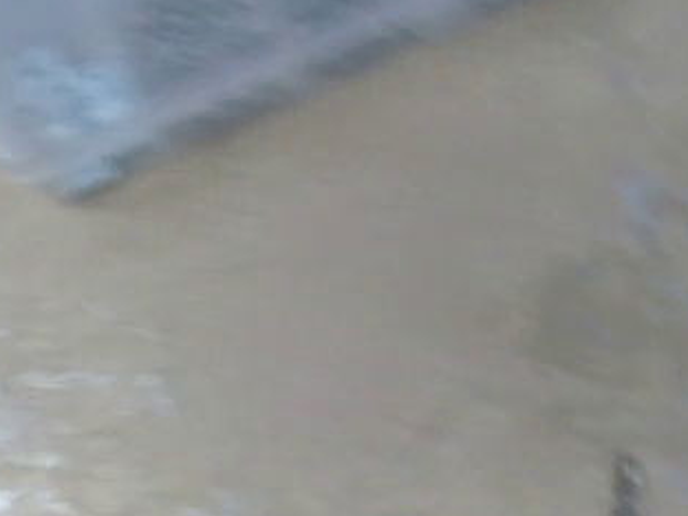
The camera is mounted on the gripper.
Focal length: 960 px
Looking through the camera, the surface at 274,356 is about 33 cm away.
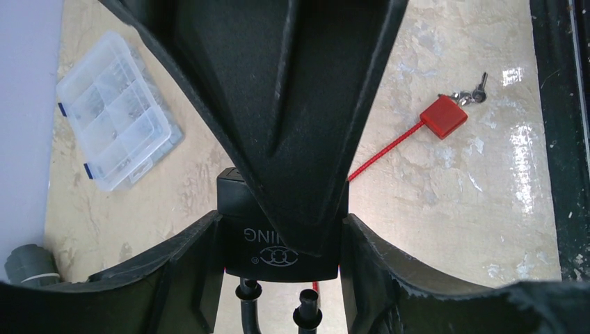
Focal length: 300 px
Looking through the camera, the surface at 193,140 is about 42 cm away.
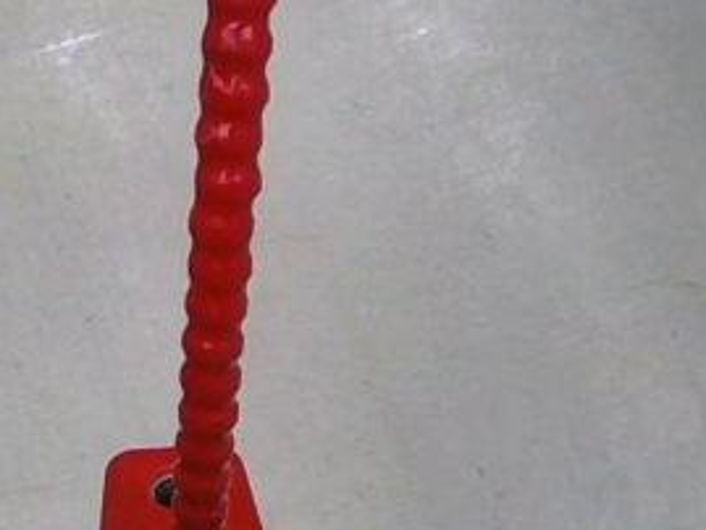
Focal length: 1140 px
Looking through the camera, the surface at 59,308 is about 34 cm away.
